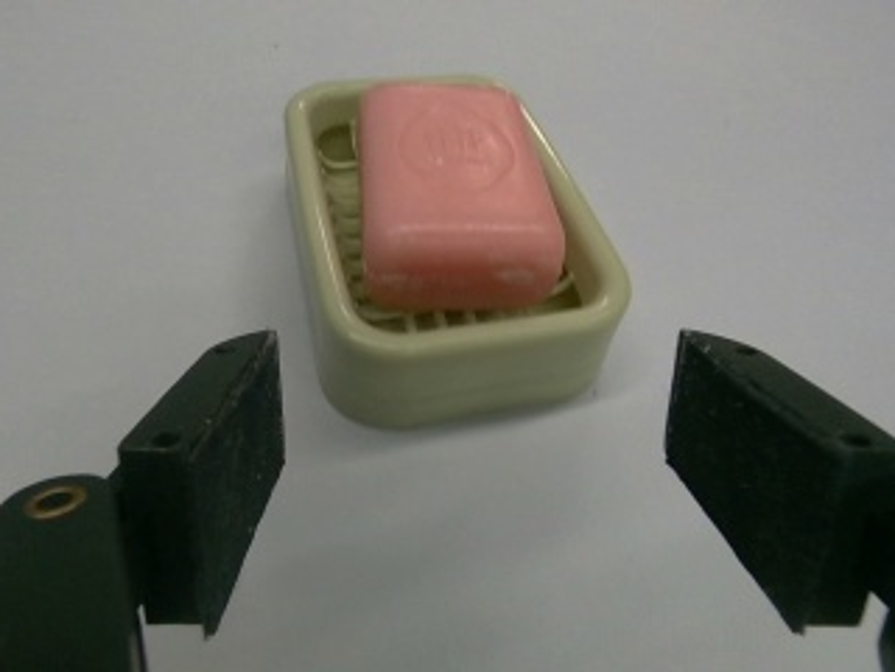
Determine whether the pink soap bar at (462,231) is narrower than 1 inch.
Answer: No.
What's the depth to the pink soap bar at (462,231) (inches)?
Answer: 6.1 inches.
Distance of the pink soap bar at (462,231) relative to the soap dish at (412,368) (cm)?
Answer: 3.7 centimeters.
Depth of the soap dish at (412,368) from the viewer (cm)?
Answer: 15.0 centimeters.
